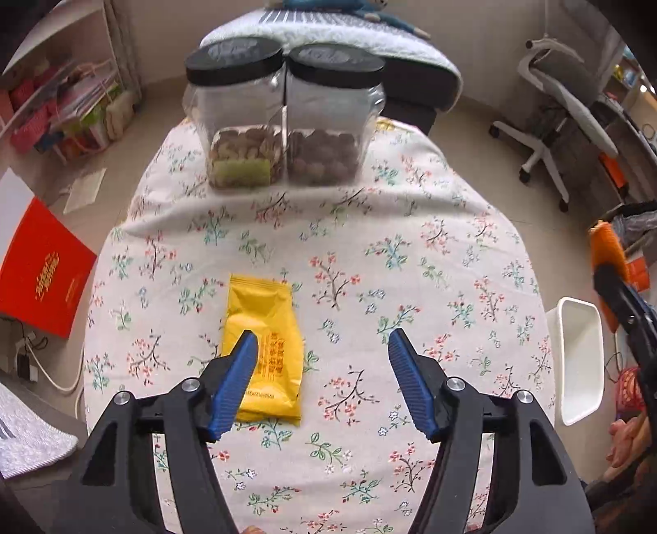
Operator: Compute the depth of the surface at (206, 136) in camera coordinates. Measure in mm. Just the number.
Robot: 205
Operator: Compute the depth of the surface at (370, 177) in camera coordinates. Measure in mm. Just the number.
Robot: 308
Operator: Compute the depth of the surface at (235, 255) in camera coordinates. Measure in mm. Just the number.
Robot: 248
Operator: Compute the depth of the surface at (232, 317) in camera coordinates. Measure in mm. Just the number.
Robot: 213
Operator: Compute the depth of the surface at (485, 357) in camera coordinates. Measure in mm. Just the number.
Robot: 233
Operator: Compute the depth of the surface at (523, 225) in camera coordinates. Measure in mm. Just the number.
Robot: 695
